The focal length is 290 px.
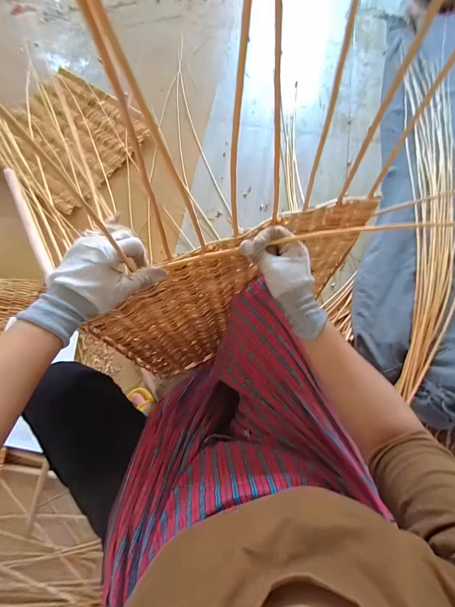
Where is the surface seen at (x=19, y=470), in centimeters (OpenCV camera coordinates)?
(-58.6, 46.9, 82.5)

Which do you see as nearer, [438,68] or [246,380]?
[246,380]

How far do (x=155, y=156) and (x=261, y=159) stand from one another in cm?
41.2

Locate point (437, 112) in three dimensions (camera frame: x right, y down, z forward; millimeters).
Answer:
(776, -705, 1036)

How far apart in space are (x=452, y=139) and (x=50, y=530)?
174.2 cm

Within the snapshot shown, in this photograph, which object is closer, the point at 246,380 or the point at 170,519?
the point at 170,519

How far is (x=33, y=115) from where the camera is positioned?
3.614 feet

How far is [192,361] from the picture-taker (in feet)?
2.85

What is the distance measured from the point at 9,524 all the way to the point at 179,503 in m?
0.65

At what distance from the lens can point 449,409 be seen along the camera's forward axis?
2.181 ft

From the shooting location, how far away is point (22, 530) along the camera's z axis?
74.9 cm

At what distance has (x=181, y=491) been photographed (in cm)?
45.5

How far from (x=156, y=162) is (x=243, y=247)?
2.893 feet

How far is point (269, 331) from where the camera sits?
0.51 metres

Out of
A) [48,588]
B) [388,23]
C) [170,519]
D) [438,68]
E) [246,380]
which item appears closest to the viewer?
[170,519]

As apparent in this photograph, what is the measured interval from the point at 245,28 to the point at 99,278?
10.95 inches

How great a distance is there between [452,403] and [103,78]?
1.71 metres

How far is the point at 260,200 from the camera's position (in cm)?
106.4

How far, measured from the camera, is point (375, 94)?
1.20 metres

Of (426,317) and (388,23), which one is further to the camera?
(388,23)

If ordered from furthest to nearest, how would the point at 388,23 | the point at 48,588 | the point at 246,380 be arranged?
the point at 388,23, the point at 48,588, the point at 246,380

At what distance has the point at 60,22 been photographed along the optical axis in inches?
51.30

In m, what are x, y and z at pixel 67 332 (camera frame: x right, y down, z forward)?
(-0.185, 0.034, 0.338)
